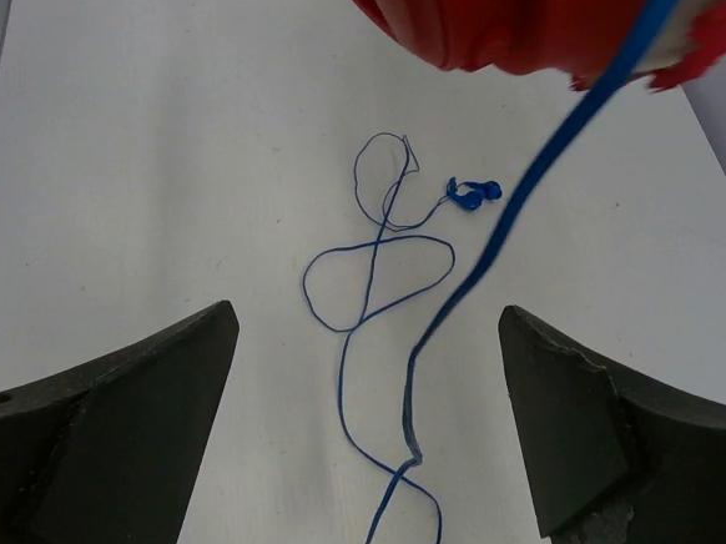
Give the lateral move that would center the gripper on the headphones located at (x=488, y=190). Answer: 94 millimeters right
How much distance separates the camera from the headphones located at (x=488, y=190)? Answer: 432 millimeters
